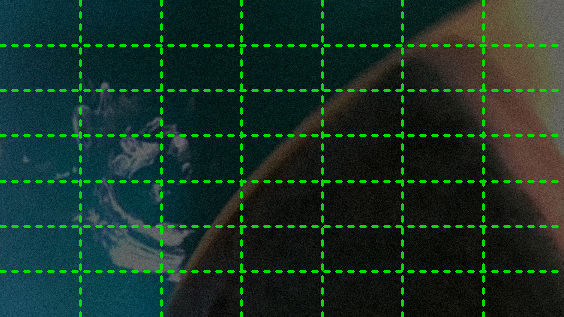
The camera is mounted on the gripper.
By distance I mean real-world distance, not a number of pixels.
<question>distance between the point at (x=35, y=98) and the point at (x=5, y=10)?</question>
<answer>15 mm</answer>
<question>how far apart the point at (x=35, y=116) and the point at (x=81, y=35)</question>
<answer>18 mm</answer>
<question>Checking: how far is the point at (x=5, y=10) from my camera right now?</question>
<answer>84 mm</answer>
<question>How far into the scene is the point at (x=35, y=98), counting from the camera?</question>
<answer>90 mm</answer>
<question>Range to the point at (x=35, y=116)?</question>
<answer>91 mm</answer>
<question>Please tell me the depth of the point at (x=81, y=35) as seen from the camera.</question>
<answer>85 mm</answer>
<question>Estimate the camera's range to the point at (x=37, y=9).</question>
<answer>83 mm</answer>
